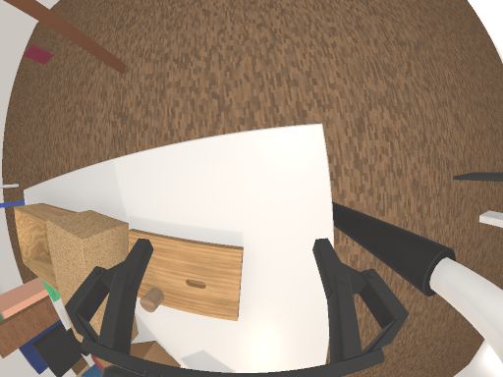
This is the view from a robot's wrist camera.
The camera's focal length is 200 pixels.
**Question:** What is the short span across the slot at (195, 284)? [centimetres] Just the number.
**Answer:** 1

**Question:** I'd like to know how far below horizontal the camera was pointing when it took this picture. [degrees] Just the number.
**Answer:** 85

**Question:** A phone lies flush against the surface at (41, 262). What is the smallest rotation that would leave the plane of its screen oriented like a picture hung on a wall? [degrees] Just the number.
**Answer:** 0

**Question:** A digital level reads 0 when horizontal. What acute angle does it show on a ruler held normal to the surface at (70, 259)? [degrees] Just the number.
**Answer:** 90

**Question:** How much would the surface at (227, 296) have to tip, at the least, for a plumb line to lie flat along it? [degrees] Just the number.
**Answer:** 90

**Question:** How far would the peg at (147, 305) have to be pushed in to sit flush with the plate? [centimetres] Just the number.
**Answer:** 3

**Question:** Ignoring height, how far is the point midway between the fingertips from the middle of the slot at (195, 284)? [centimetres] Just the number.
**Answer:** 12

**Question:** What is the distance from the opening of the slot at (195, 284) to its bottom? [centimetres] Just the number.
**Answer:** 1

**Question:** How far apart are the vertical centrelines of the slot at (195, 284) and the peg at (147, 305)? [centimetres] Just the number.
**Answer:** 7

